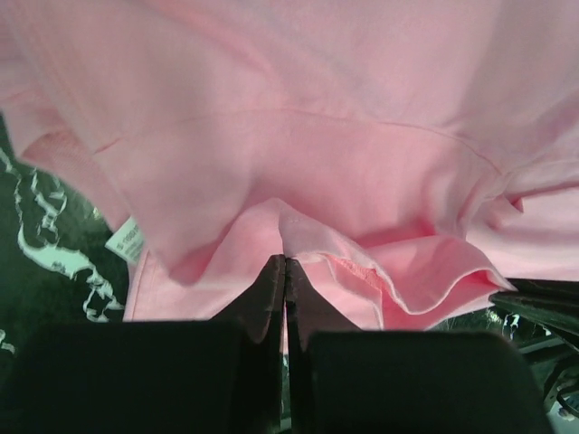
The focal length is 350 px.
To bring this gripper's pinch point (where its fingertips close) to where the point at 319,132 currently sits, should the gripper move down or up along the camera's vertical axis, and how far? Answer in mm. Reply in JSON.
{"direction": "up", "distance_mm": 62}

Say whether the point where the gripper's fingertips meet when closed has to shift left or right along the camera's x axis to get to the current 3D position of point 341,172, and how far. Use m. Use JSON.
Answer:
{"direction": "right", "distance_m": 0.028}

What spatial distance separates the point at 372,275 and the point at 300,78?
10.5 centimetres

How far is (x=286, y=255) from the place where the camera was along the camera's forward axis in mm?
148

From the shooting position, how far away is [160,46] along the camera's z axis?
0.129 meters

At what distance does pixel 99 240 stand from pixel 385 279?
0.477ft

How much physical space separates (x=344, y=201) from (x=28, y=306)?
17.3 cm

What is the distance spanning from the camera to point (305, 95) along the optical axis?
0.513ft

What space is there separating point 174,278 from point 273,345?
12.2 centimetres

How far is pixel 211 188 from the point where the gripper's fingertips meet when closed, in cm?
5.2

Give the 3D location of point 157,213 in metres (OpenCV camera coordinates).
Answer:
(-0.061, -0.003, 0.160)

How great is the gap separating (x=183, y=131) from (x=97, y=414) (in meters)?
0.135

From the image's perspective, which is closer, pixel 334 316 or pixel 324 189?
pixel 334 316

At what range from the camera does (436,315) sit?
194mm

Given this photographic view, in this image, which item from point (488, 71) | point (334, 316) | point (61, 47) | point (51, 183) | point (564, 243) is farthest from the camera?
point (564, 243)

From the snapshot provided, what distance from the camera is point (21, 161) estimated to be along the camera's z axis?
147 millimetres

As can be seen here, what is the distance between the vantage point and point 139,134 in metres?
0.141

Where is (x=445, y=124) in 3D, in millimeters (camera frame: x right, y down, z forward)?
(82, -51, 186)

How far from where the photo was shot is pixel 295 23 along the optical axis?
136 mm

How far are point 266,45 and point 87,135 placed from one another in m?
0.077

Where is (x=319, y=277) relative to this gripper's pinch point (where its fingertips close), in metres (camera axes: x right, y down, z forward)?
(0.018, 0.012, 0.046)

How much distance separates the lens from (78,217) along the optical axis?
0.165 m

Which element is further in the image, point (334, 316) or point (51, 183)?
point (51, 183)

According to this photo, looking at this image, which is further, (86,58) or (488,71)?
(488,71)

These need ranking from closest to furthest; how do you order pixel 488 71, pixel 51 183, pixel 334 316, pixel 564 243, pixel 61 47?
1. pixel 334 316
2. pixel 61 47
3. pixel 51 183
4. pixel 488 71
5. pixel 564 243

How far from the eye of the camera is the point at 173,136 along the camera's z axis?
0.487ft

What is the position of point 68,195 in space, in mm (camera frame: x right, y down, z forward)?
(-101, -11, 159)
